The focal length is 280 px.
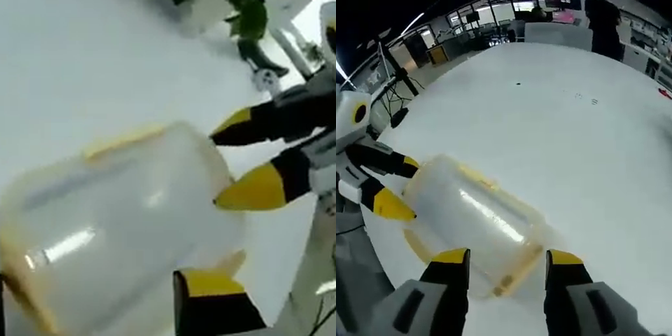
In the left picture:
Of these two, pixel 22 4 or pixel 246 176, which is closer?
pixel 246 176

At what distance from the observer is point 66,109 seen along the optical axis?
9.48 inches

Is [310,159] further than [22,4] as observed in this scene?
No

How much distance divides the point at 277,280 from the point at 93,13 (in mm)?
475

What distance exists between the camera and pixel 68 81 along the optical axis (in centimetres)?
25.8

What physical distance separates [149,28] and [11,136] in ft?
1.124

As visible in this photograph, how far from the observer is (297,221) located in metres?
0.494

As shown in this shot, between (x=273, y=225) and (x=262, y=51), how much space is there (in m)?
0.519

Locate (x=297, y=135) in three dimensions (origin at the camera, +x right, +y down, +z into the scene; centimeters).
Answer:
(11.7, -2.6, 22.7)

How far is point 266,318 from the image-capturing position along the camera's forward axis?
31.8cm

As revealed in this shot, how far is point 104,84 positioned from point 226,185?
0.174 metres

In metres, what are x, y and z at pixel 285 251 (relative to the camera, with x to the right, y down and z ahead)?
(0.201, 0.136, 0.415)

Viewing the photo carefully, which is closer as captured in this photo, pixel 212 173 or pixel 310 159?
pixel 310 159

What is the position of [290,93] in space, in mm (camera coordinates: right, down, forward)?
(114, -61, 225)

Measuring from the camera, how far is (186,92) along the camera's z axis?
404 millimetres

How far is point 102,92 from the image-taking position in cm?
28.3

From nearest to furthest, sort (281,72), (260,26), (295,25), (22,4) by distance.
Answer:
(22,4)
(260,26)
(281,72)
(295,25)

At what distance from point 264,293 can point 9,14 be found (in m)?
0.471

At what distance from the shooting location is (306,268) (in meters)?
2.391

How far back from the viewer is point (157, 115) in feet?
1.081

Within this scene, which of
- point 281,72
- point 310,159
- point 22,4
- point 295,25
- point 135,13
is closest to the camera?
point 310,159

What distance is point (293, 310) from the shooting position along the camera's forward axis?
1.982 meters

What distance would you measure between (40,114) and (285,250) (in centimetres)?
41.0
